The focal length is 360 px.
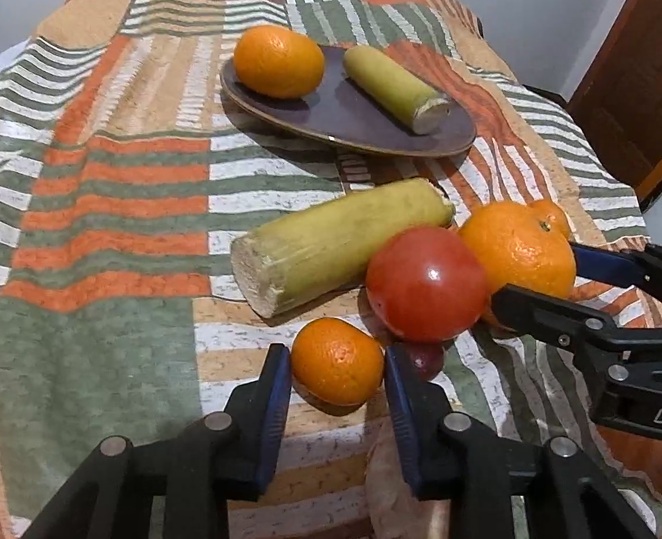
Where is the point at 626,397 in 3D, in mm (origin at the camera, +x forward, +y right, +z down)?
(74, 87, 39)

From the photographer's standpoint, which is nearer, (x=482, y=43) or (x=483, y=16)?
(x=482, y=43)

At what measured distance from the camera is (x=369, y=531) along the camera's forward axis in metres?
0.102

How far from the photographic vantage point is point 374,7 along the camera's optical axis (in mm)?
388

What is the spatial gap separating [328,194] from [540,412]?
160mm

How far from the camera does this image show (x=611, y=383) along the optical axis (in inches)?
2.97

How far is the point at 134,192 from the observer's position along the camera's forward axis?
167 millimetres

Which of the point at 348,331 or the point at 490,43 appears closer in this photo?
the point at 348,331

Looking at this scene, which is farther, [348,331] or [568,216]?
[568,216]

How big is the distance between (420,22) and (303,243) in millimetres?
399

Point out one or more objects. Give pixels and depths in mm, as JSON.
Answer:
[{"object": "small orange mandarin", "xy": [337, 369], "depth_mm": 113}, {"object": "red tomato", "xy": [426, 284], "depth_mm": 125}]

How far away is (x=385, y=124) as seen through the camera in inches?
9.35

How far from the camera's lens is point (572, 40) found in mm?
1364

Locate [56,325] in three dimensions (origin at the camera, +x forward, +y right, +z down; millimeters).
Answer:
(122, -122, 25)

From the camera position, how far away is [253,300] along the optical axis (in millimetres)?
147

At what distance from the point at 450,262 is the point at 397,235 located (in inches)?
0.96

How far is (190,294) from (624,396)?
0.539ft

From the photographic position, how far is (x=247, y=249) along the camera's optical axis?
0.445 ft
